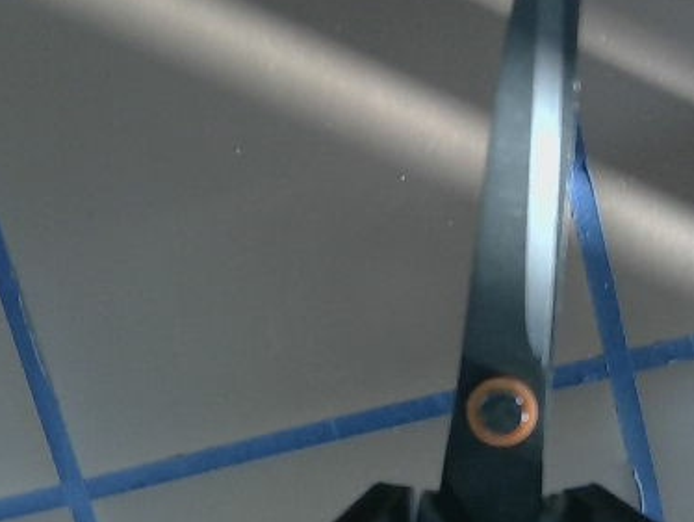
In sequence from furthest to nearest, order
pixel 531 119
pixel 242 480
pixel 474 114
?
1. pixel 242 480
2. pixel 474 114
3. pixel 531 119

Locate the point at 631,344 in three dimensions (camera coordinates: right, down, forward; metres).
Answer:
(0.113, 0.033, 0.336)

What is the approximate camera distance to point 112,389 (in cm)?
36.3

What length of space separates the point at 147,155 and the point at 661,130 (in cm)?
19.6

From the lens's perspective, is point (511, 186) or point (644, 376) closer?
point (511, 186)

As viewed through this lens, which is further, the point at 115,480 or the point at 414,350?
the point at 115,480

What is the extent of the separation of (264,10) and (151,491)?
0.201m

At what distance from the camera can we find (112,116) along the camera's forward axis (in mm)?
344

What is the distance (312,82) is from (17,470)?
0.206m

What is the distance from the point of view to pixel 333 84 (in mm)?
334

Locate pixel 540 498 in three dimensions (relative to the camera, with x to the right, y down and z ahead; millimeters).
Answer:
(30, 37, 130)

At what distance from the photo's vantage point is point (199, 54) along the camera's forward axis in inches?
13.31

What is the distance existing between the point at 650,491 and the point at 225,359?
0.595 ft

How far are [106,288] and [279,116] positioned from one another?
0.098m

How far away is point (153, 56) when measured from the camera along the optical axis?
13.37 inches

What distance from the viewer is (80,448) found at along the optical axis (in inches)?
14.63

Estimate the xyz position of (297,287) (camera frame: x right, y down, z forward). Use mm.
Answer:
(-19, 10, 343)

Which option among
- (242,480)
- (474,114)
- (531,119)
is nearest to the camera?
(531,119)

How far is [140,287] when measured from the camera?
35.2 centimetres

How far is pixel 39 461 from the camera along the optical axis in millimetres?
376

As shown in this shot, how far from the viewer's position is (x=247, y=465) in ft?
1.187

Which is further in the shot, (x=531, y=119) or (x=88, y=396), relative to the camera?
(x=88, y=396)

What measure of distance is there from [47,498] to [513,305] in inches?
12.17
